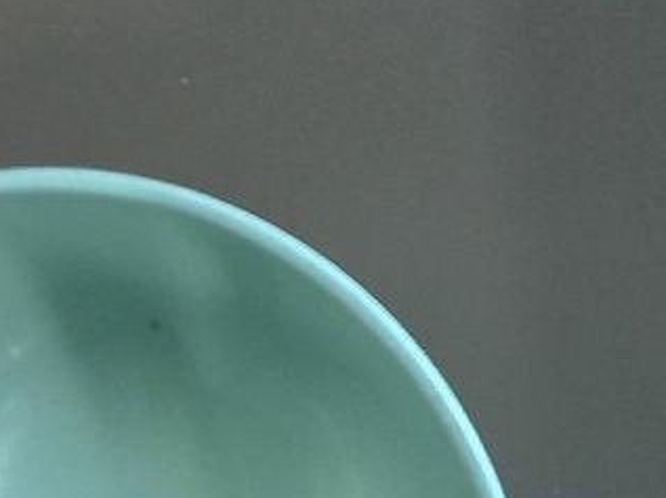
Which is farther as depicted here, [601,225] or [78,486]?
[78,486]

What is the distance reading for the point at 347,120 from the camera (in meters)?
0.185

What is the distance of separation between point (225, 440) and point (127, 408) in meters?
0.020

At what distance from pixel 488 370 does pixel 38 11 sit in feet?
0.368

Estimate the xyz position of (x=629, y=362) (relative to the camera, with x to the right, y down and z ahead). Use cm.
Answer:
(5.5, 2.1, 17.8)

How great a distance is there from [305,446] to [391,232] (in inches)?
1.73

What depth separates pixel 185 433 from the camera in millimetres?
193

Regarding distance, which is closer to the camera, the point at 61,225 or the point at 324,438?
the point at 61,225

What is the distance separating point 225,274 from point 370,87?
0.148 ft

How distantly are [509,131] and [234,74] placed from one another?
5.4cm

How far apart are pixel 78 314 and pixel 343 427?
0.176 ft

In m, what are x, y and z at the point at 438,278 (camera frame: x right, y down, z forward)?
(0.020, 0.006, 0.184)

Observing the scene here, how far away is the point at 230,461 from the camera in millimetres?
192

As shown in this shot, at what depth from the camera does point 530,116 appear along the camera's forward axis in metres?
0.179

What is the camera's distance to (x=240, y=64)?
0.618ft

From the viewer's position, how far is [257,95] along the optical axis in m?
0.188

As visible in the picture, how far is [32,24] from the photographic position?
196 mm

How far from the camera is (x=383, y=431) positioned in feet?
0.586

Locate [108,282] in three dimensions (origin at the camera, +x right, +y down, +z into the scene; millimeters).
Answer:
(-41, 6, 183)

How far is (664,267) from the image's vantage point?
176mm
